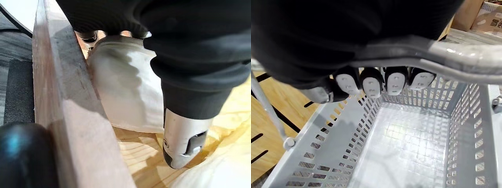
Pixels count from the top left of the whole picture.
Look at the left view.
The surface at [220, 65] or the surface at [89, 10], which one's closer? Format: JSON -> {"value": "surface at [220, 65]"}
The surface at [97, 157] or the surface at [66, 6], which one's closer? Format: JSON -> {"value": "surface at [97, 157]"}
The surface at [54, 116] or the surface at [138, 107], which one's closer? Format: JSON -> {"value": "surface at [54, 116]"}
